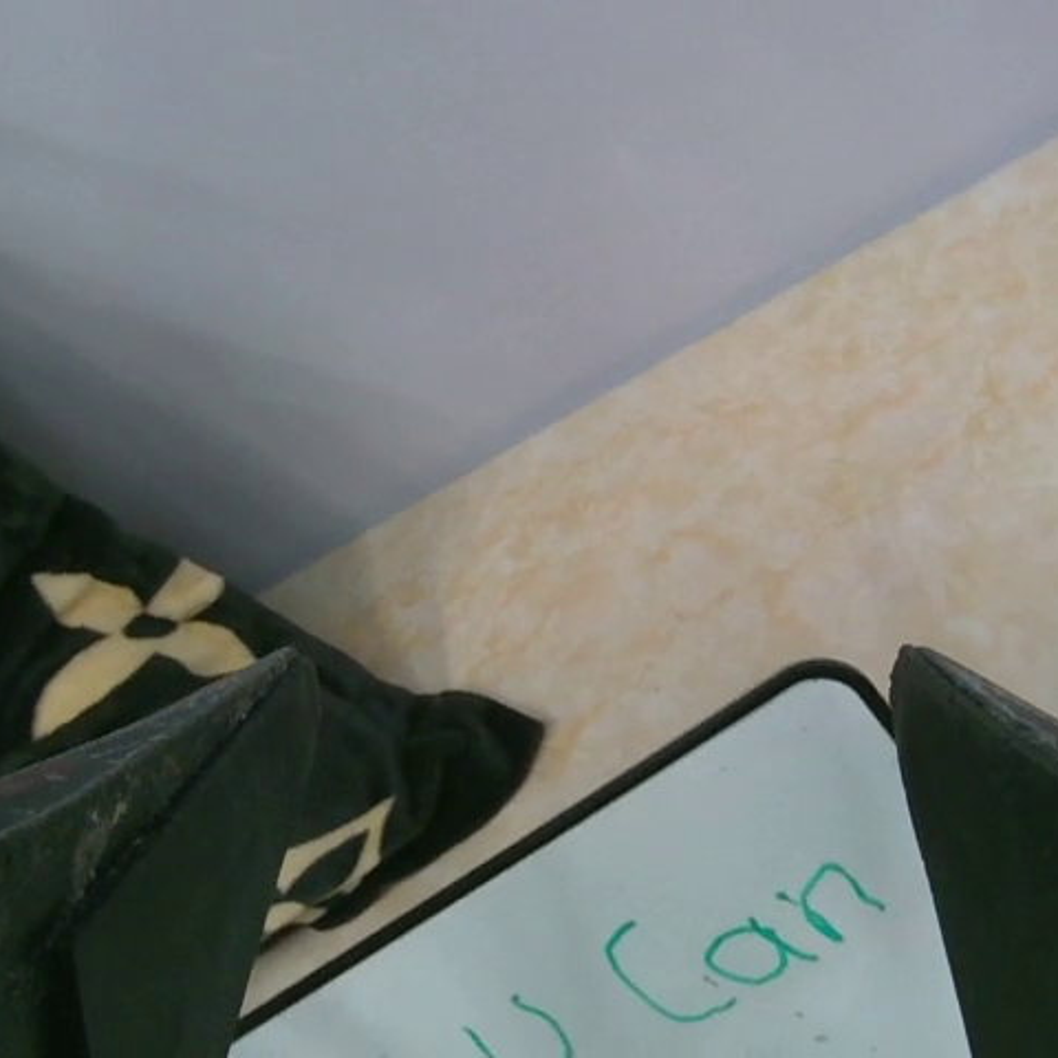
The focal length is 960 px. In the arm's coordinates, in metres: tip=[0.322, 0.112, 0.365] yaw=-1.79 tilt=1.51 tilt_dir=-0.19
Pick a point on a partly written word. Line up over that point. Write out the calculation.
Partly written word: at (743, 942)
Where the gripper would land: (1030, 1010)
Gap right in the image ≈ -0.069 m
Gap up in the image ≈ 0.009 m
Image right, in the arm's axes = (cos(yaw), sin(yaw)) = (cos(-1.79), sin(-1.79)) = (-0.217, -0.976)
Image up, in the arm's axes = (-sin(yaw), cos(yaw)) = (0.976, -0.217)
Move = gap right × image right + gap up × image up = -0.069 × (-0.217, -0.976) + 0.009 × (0.976, -0.217) = (0.024, 0.065) m
Target = tip + move = (0.322, 0.112) + (0.024, 0.065) = (0.346, 0.177) m
Length of the move = √(0.024² + 0.065²) = 0.069 m
Already lined up (within 0.02 m)? 0.069 ≥ 0.02, so no
